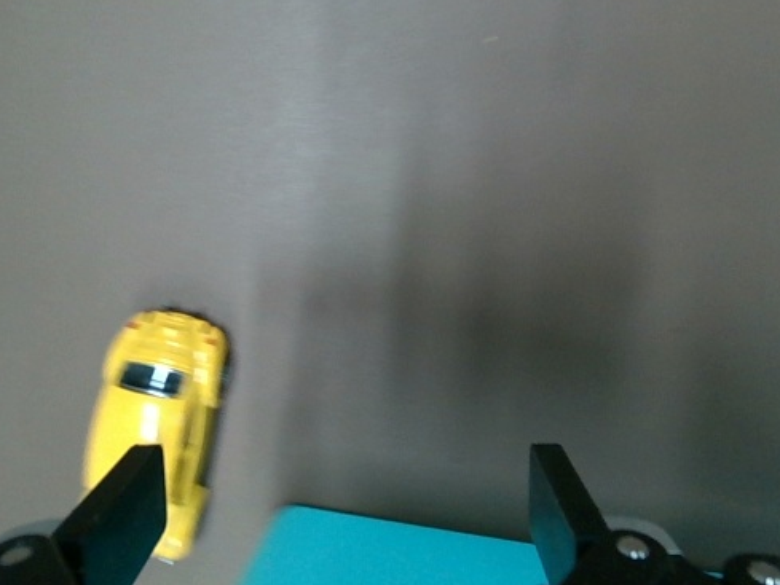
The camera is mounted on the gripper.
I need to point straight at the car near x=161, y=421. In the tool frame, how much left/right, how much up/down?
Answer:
left 8.1 cm, down 2.5 cm
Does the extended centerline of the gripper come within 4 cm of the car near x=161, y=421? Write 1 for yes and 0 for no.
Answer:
0
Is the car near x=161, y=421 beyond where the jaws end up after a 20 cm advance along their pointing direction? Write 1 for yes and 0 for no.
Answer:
0
